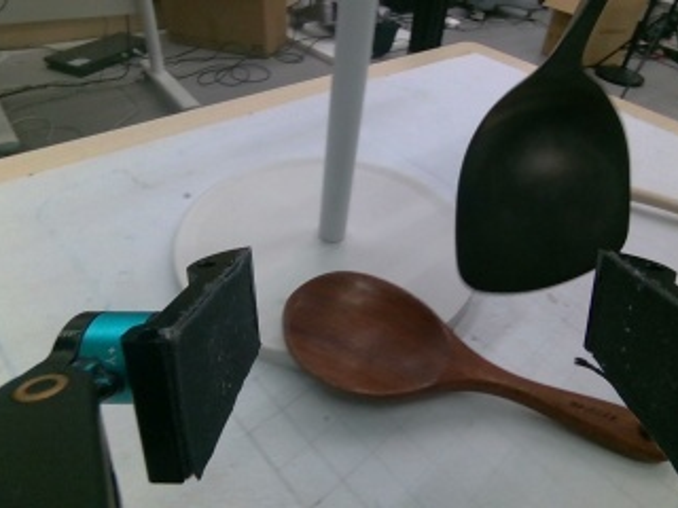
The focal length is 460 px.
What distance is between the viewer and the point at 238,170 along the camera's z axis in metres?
0.400

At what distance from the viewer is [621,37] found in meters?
2.579

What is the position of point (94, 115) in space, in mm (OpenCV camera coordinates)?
(-873, -498, 1719)

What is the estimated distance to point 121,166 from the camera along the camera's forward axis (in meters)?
0.394

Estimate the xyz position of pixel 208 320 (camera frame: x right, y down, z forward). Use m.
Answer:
(-0.022, 0.011, 0.080)

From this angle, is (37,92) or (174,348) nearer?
(174,348)

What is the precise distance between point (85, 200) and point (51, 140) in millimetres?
1469

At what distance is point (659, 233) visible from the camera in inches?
14.65

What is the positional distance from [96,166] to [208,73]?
6.150 feet

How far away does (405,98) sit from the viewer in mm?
535

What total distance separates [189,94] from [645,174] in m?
1.827

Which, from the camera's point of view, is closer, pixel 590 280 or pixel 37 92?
pixel 590 280

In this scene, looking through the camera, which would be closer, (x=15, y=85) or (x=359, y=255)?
(x=359, y=255)

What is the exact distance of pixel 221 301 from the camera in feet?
0.280

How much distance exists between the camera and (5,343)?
26.3cm

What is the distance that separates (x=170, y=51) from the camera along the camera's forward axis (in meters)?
2.234

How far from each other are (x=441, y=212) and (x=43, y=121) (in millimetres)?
1757
